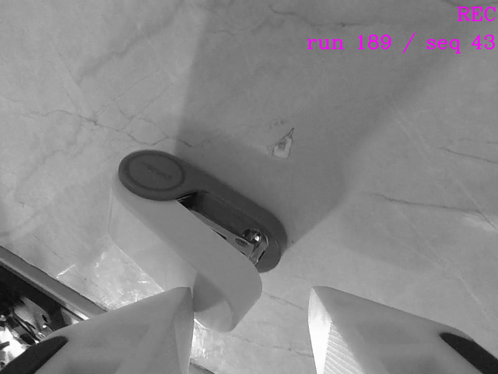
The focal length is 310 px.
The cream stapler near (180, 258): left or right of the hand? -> left
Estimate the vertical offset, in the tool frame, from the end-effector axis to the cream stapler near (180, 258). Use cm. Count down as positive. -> -1.6
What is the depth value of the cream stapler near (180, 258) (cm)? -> 8.7
